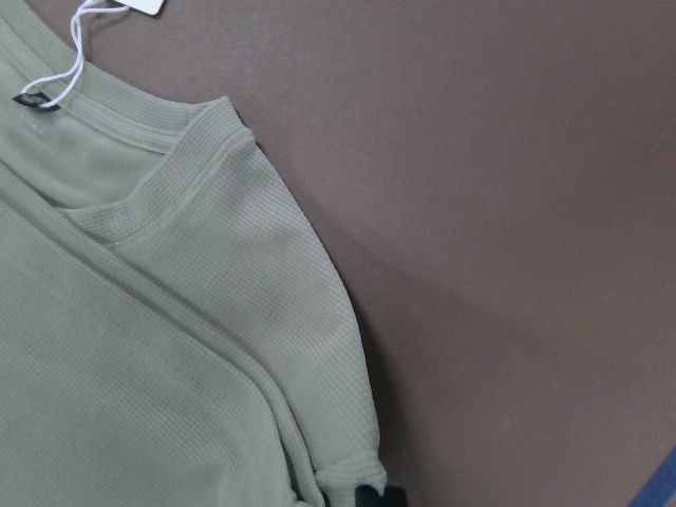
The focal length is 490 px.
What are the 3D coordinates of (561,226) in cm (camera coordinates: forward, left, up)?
(20.6, -9.3, 1.1)

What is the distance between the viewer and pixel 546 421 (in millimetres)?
201

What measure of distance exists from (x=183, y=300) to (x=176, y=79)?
10.6 centimetres

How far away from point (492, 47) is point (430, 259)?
0.321ft

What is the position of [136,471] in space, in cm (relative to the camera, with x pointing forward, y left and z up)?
(22.0, 9.2, -9.9)

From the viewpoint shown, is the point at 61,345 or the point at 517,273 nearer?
the point at 517,273

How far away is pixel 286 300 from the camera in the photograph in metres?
0.214

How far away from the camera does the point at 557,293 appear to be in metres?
0.204

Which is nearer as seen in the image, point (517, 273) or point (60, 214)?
point (517, 273)

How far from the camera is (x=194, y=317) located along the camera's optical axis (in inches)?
8.73

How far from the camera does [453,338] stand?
8.22 inches

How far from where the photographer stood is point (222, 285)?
220 millimetres

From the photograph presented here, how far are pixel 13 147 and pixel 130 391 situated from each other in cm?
13.6

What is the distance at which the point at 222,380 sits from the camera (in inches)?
8.48

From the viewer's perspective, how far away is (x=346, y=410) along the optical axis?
0.586ft

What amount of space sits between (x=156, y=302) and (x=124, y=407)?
1.95 inches

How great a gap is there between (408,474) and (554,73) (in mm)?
183

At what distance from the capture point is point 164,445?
21.8cm

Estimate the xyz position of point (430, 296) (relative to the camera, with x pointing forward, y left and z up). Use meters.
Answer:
(0.211, -0.039, -0.019)

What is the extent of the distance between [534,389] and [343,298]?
0.287 feet
